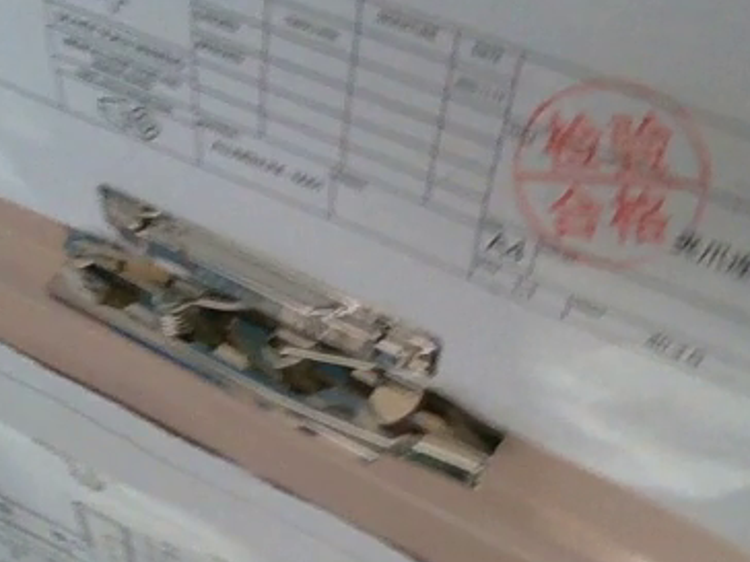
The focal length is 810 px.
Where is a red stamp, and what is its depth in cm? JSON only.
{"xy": [612, 169], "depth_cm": 10.2}
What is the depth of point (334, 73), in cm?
11.1
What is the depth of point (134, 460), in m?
0.212
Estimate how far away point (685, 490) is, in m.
0.132
